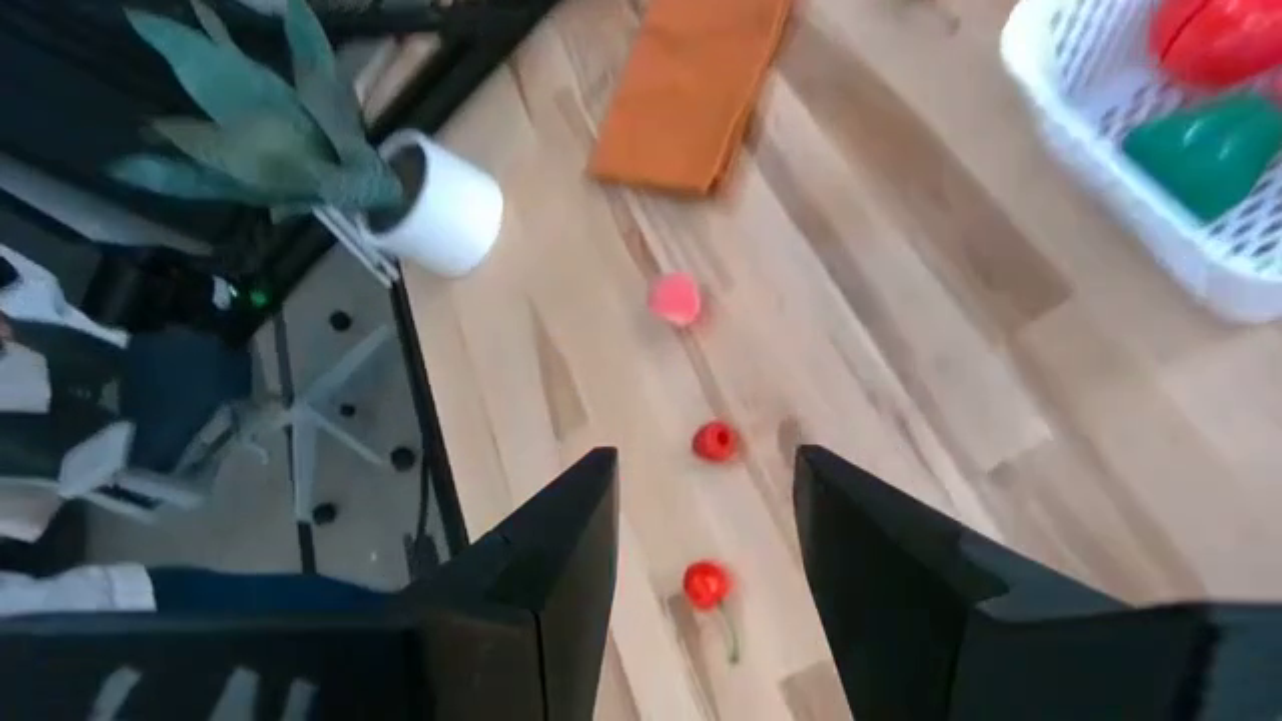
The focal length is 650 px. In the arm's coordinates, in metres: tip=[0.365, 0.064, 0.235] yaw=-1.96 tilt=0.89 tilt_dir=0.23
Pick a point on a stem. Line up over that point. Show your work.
Stem: pixel (732, 637)
Spot straight below the gripper: (985, 541)
Error right in the picture ≈ -0.131 m
Error up in the picture ≈ -0.046 m
Picture right, in the arm's axes = (cos(yaw), sin(yaw)) = (cos(-1.96), sin(-1.96)) = (-0.379, -0.925)
Picture up, in the arm's axes = (-sin(yaw), cos(yaw)) = (0.925, -0.379)
Move = error right * picture right + error up * picture up = -0.131 * (-0.379, -0.925) + (-0.046) * (0.925, -0.379) = (0.007, 0.139) m
Target = tip + move = (0.365, 0.064) + (0.007, 0.139) = (0.372, 0.203) m
Distance to move = sqrt(0.007^2 + 0.139^2) = 0.139 m
Lined up already (within 0.02 m)? 0.139 >= 0.02, so no
